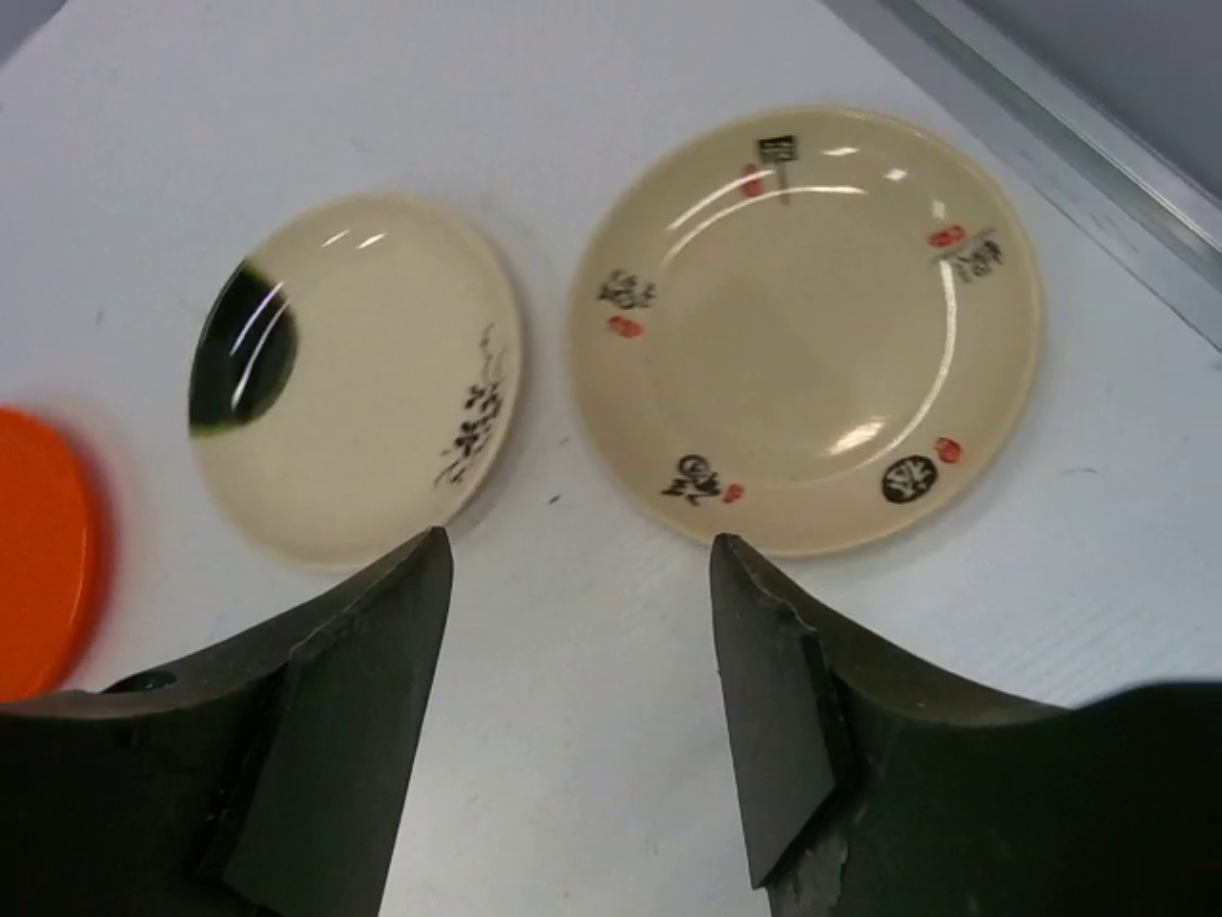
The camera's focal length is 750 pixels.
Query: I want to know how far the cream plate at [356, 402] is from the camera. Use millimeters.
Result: Somewhere near 301 mm.
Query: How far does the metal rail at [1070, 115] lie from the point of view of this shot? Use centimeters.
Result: Its depth is about 25.4 cm.
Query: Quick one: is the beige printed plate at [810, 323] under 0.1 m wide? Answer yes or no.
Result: no
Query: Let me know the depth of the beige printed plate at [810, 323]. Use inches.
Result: Maybe 10.0 in.
